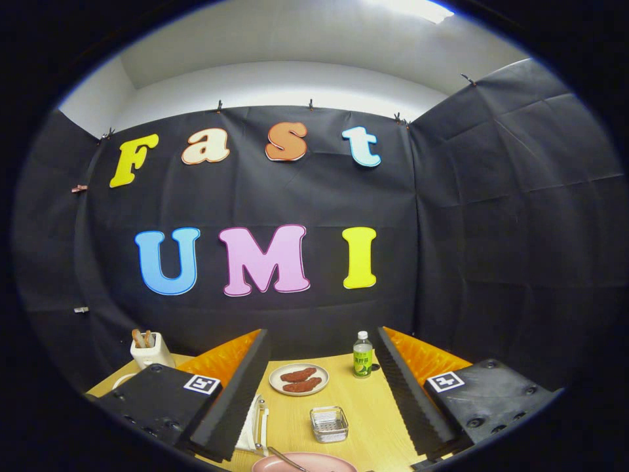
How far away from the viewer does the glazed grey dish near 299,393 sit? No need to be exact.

From the lens, the glazed grey dish near 299,393 is about 47 cm away.

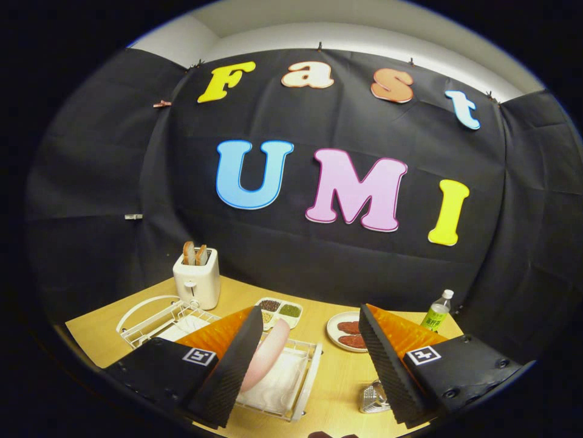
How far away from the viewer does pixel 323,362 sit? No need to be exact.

From the lens, pixel 323,362 is about 36 cm away.

